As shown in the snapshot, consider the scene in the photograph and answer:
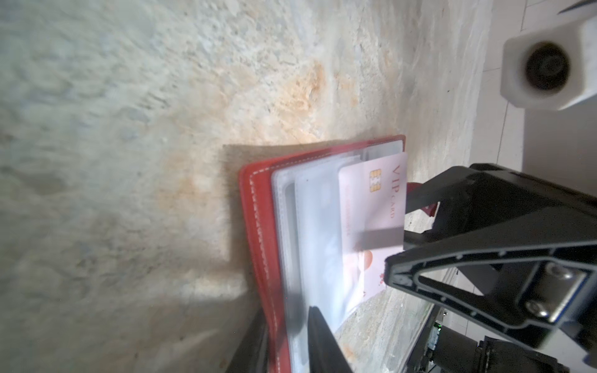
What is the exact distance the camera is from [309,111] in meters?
0.094

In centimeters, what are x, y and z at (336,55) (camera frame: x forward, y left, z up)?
(10.2, -2.3, 6.5)

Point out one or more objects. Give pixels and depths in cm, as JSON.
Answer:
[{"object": "pale card", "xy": [372, 210], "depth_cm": 12.1}]

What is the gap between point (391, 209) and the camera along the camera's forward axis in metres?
0.134

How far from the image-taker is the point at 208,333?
0.241 feet

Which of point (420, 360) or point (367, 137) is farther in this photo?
point (420, 360)

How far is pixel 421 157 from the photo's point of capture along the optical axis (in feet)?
0.717

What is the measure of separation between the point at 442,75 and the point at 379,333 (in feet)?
0.879

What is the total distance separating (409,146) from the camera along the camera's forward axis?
190mm

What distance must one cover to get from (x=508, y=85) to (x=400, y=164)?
8.6 centimetres

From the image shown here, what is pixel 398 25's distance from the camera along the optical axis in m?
0.142

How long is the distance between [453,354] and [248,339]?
44.2 cm

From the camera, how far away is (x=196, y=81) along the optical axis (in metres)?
0.060

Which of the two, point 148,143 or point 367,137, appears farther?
point 367,137

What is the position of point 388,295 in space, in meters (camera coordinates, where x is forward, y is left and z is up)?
(0.205, -0.098, -0.091)

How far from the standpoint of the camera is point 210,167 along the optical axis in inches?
2.61

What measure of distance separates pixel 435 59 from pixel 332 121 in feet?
0.604

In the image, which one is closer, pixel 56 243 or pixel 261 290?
pixel 56 243
